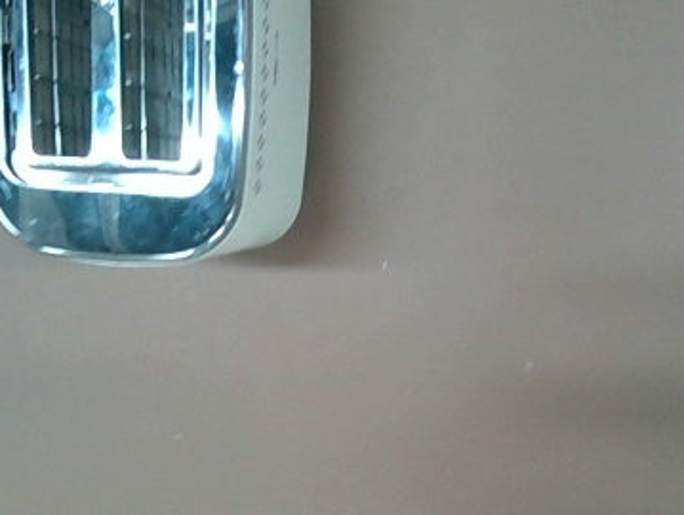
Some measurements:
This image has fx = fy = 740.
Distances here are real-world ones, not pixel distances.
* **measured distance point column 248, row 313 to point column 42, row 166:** 21.1cm
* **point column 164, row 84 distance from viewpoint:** 49.3cm
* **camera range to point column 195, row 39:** 43.8cm
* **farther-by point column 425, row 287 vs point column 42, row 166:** 13.5cm
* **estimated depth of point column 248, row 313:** 61.2cm
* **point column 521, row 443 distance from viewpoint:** 58.0cm
